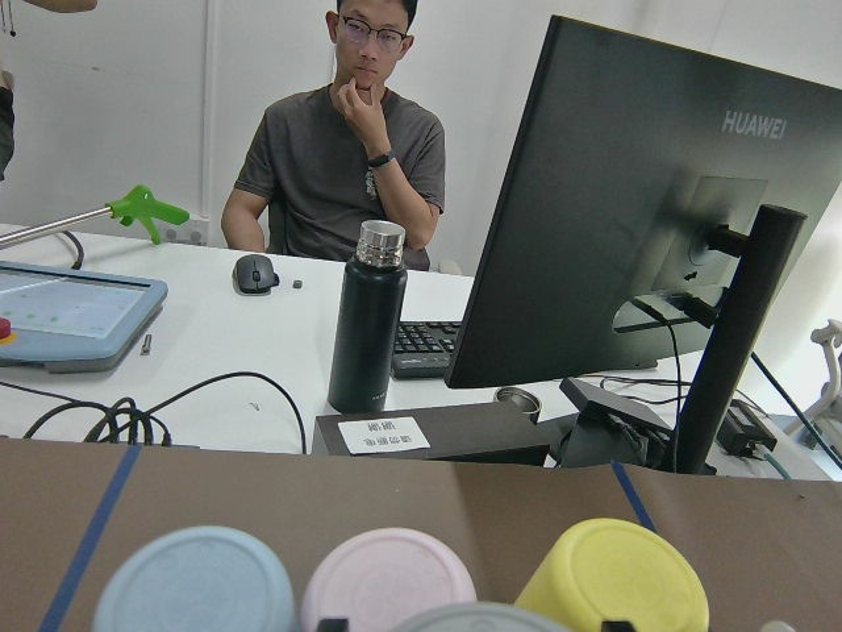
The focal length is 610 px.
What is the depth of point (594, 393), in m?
0.74
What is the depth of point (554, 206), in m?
0.49
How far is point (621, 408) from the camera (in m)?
0.73
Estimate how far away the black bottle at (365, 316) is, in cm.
67.1
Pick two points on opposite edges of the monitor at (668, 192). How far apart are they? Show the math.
Real size ≈ 31.8 cm
Endpoints: (616, 369), (709, 54)
Size in pixels = √((709 − 616)² + (369 − 54)²) = 328 px
